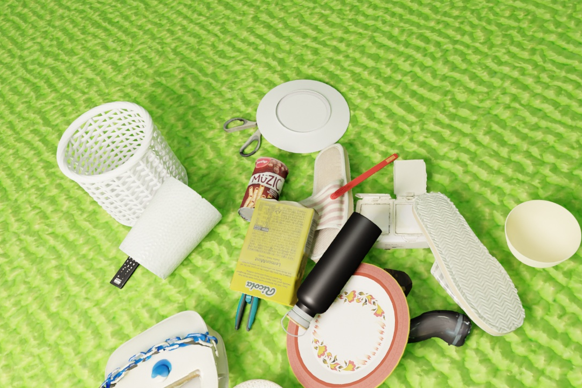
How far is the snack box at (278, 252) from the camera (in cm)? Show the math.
Edge pixels: (291, 201), (262, 298)
Physical span ≈ 18.3 cm
Apparent span = √((291 − 262)² + (298 − 201)²) = 101 px
Focal length ≈ 490 px
Distance = focal length × physical span ÷ apparent span = 490 × 18.3 ÷ 101 = 88.8 cm
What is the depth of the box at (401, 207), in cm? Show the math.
Edge pixels: (397, 159), (396, 248)
Physical span ≈ 16.6 cm
Apparent span = √((397 − 396)² + (248 − 159)²) = 89 px
Distance = focal length × physical span ÷ apparent span = 490 × 16.6 ÷ 89 = 91.4 cm
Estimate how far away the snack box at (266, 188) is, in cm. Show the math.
Edge pixels: (271, 157), (249, 221)
Physical span ≈ 13.6 cm
Apparent span = √((271 − 249)² + (221 − 157)²) = 68 px
Distance = focal length × physical span ÷ apparent span = 490 × 13.6 ÷ 68 = 98.0 cm
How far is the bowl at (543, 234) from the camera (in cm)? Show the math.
Edge pixels: (504, 234), (581, 234)
Physical span ≈ 13.2 cm
Apparent span = 581 − 504 = 77 px
Distance = focal length × physical span ÷ apparent span = 490 × 13.2 ÷ 77 = 84.0 cm
